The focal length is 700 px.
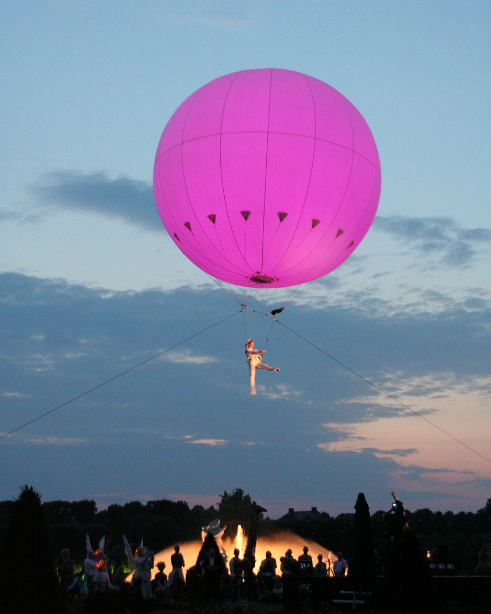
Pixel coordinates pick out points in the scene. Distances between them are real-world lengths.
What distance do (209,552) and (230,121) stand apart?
10.0 meters

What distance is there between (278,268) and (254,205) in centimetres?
222

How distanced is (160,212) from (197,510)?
1997 inches

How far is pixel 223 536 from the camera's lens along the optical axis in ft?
144

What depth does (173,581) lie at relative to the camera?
18234 mm

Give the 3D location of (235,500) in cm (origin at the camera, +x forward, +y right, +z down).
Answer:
(5969, -87, 1648)

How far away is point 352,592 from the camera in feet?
53.9

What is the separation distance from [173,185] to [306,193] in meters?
3.41

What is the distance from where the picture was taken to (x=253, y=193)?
16.4m

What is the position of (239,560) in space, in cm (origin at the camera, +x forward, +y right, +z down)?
(1769, -14, 639)

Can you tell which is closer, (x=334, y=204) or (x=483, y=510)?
(x=334, y=204)

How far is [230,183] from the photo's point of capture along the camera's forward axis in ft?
53.9

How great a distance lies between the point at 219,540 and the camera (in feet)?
64.9

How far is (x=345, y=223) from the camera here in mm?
17562

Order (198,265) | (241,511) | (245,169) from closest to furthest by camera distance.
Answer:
(245,169) → (198,265) → (241,511)

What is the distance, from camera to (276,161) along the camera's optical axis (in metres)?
16.2

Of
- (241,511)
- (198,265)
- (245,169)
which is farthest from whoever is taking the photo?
(241,511)

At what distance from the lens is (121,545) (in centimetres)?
5684

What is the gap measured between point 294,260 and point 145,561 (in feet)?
27.1

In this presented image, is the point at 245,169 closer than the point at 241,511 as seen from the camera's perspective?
Yes

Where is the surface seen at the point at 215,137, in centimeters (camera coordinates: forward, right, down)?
(1650, -71, -398)

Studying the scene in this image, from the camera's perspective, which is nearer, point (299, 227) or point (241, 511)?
point (299, 227)

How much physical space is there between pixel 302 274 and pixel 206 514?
155ft
